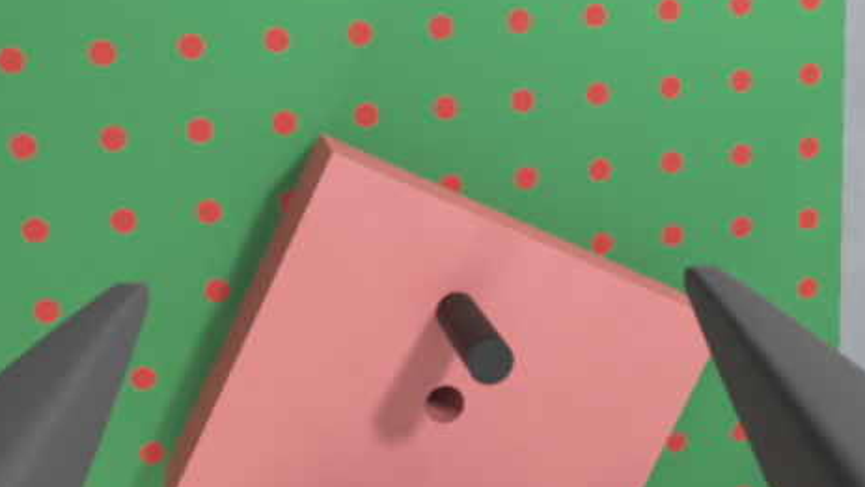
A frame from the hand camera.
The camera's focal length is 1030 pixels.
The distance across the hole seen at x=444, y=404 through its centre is 1.9 cm.
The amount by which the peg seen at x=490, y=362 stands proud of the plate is 6.2 cm.
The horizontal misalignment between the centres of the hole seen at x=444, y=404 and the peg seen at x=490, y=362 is 4.5 cm.
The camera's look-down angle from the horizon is 71 degrees.
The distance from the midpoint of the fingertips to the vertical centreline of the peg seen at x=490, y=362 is 12.3 cm.
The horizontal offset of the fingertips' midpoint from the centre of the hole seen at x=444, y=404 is 16.0 cm.
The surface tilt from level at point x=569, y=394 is 0 degrees.
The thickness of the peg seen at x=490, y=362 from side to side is 1.9 cm.
